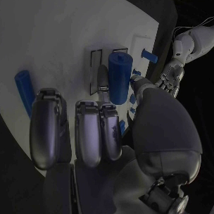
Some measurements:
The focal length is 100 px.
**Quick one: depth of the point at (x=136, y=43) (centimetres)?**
18.9

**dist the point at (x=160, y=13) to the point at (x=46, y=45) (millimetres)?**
332

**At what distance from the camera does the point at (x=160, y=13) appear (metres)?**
0.213

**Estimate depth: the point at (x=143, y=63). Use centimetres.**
26.5

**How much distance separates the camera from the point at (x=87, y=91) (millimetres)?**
151

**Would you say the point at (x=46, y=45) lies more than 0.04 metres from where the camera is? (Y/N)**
Y

